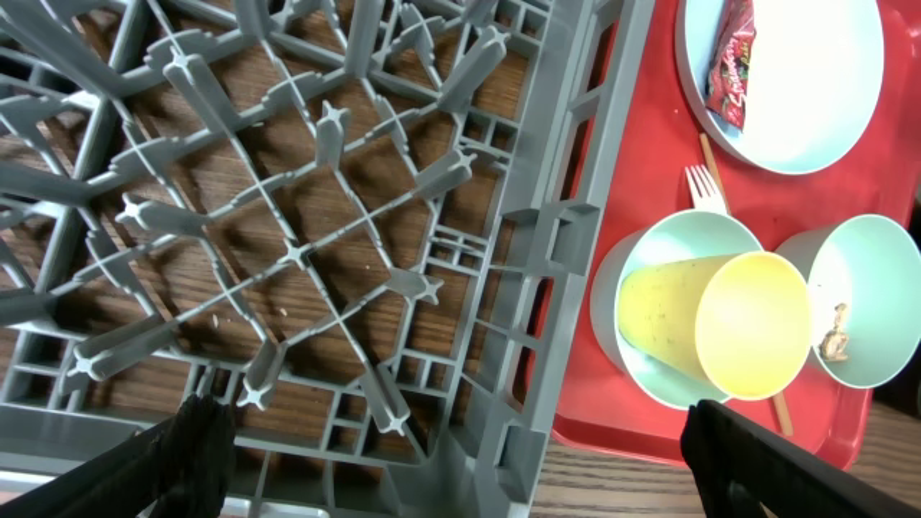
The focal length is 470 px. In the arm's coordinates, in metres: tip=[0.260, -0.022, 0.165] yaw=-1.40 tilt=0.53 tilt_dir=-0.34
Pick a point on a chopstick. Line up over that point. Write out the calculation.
Chopstick: at (779, 409)
Where the gripper would land: (372, 320)
Offset right in the image ≈ 0.309 m
Offset up in the image ≈ -0.079 m
Image right, in the arm's axes = (cos(yaw), sin(yaw)) = (cos(-1.40), sin(-1.40)) = (0.170, -0.985)
Image up, in the arm's axes = (-sin(yaw), cos(yaw)) = (0.985, 0.170)
Move = offset right × image right + offset up × image up = 0.309 × (0.170, -0.985) + (-0.079) × (0.985, 0.170) = (-0.025, -0.318) m
Goal = tip + move = (0.260, -0.022) + (-0.025, -0.318) = (0.235, -0.340) m
Distance to move = √((-0.025)² + (-0.318)²) = 0.319 m
Lined up before the move (within 0.02 m)? 0.319 ≥ 0.02, so no
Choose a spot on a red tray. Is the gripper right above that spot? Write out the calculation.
Red tray: at (612, 422)
Where the gripper would land: (372, 320)
Offset right in the image ≈ 0.162 m
Offset up in the image ≈ -0.075 m
Image right, in the arm's axes = (cos(yaw), sin(yaw)) = (cos(-1.40), sin(-1.40)) = (0.170, -0.985)
Image up, in the arm's axes = (-sin(yaw), cos(yaw)) = (0.985, 0.170)
Move = offset right × image right + offset up × image up = 0.162 × (0.170, -0.985) + (-0.075) × (0.985, 0.170) = (-0.046, -0.172) m
Goal = tip + move = (0.260, -0.022) + (-0.046, -0.172) = (0.214, -0.194) m
Distance to move = √((-0.046)² + (-0.172)²) = 0.178 m
Lined up (within 0.02 m)? 0.178 ≥ 0.02, so no
